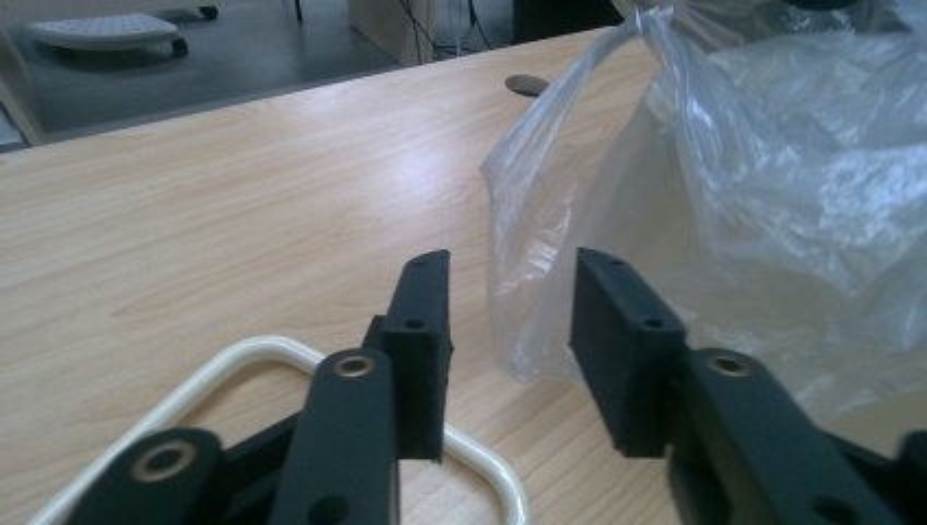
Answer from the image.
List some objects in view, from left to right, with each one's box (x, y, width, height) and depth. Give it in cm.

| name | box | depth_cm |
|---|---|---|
| white footrest | [28, 13, 158, 42] | 151.9 |
| white bent tube | [31, 335, 498, 190] | 21.4 |

